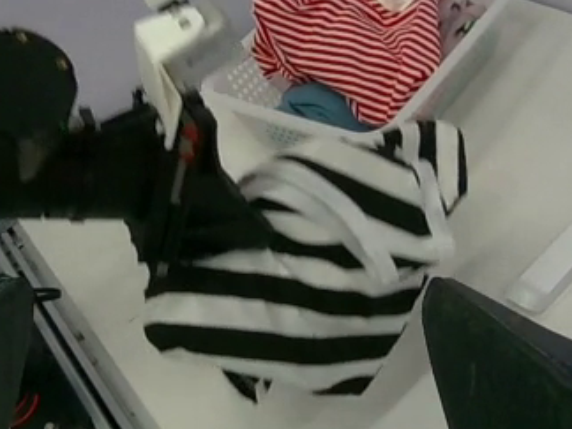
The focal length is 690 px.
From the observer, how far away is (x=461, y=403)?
12.9 centimetres

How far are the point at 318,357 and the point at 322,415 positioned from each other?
0.522 ft

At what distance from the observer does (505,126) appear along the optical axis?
0.79 metres

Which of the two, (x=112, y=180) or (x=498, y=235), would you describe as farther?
(x=498, y=235)

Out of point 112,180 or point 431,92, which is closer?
point 112,180

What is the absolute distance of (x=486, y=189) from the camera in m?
0.73

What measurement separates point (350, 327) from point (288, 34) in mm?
416

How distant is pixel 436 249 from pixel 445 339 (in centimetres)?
32.5

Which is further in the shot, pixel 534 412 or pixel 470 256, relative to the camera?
pixel 470 256

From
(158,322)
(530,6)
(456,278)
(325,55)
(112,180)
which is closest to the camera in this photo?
(112,180)

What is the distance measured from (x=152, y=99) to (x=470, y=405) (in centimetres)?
29.0

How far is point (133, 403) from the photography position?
659 millimetres

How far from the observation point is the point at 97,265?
79.6 centimetres

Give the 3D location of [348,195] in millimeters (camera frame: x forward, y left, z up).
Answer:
(447, -39, 13)

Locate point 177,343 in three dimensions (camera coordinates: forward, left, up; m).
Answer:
(0.433, 0.069, -0.081)

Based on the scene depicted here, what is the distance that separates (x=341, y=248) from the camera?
1.464ft

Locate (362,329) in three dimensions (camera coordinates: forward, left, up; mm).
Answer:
(469, -51, -77)

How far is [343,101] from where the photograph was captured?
2.529ft

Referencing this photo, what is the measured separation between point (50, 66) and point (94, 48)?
621 mm

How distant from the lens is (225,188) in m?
0.40

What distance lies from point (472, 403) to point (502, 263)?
0.57m

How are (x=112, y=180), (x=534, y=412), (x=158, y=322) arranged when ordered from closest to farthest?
(x=534, y=412) → (x=112, y=180) → (x=158, y=322)

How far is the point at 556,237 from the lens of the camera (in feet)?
2.13
